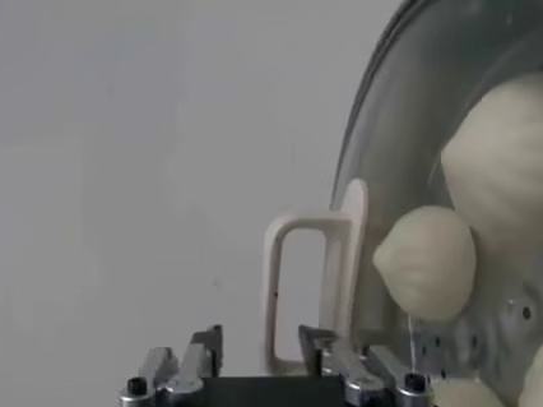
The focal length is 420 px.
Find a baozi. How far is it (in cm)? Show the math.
Location: (425, 251)
Edge pixels: (388, 232), (470, 291)
Size in pixels = sqrt((470 - 388)**2 + (291 - 232)**2) = 101 px
Real size ~ 6.3 cm
Distance from the camera = focal length * real size / size in pixels = 420 * 6.3 / 101 = 26.2 cm
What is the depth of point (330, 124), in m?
0.489
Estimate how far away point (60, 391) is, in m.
0.561
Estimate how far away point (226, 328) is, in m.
0.539
